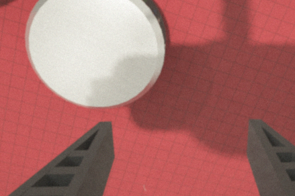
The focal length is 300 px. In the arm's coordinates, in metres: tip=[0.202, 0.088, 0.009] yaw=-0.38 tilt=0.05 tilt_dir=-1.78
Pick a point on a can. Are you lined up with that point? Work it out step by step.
Can: at (96, 41)
Where the gripper would land: (179, 52)
Offset right in the picture ≈ -0.050 m
Offset up in the picture ≈ 0.019 m
Picture right, in the arm's axes = (cos(yaw), sin(yaw)) = (cos(-0.38), sin(-0.38)) = (0.929, -0.371)
Picture up, in the arm's axes = (-sin(yaw), cos(yaw)) = (0.371, 0.929)
Move = offset right × picture right + offset up × picture up = -0.050 × (0.929, -0.371) + 0.019 × (0.371, 0.929) = (-0.039, 0.036) m
Goal = tip + move = (0.202, 0.088) + (-0.039, 0.036) = (0.163, 0.124) m
Length of the move = √((-0.039)² + 0.036²) = 0.053 m
Lined up (within 0.02 m)? 0.053 ≥ 0.02, so no
